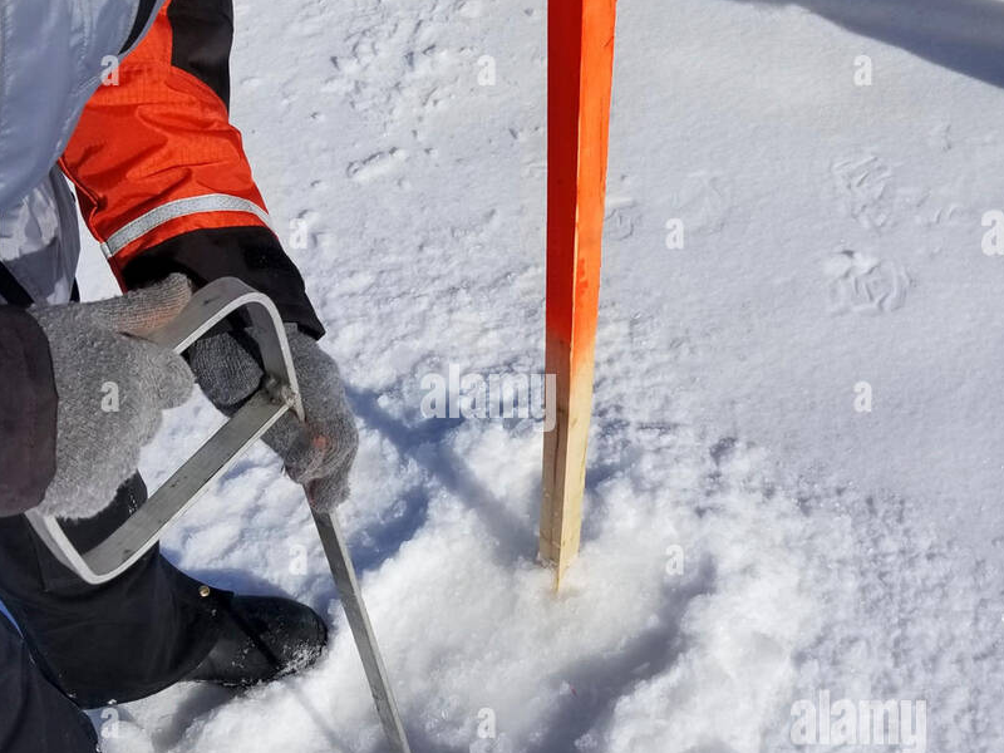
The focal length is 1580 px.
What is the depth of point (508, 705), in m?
1.452
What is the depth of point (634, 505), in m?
1.535
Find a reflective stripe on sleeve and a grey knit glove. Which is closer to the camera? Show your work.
Reflective stripe on sleeve: pixel (180, 215), depth ≈ 120.5 cm
Grey knit glove: pixel (109, 389), depth ≈ 100.2 cm
Depths: 100.2 < 120.5
Closer to the camera: grey knit glove
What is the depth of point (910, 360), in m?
1.687
